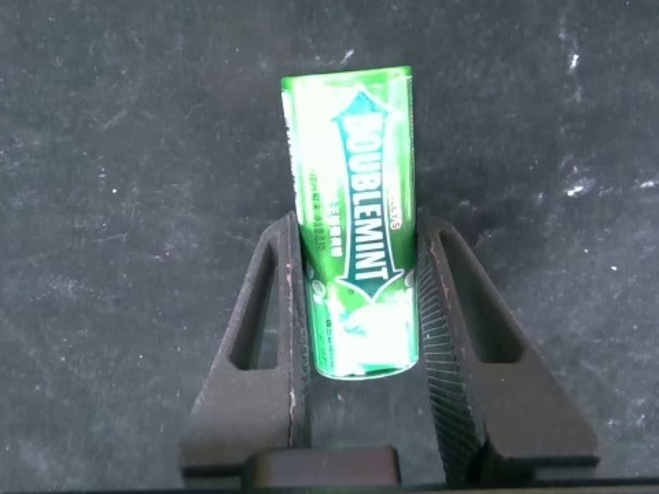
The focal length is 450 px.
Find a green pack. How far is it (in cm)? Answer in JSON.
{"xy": [348, 109], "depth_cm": 9.9}
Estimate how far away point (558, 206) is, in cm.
13.2
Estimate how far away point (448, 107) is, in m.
0.119
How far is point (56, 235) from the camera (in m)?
0.122
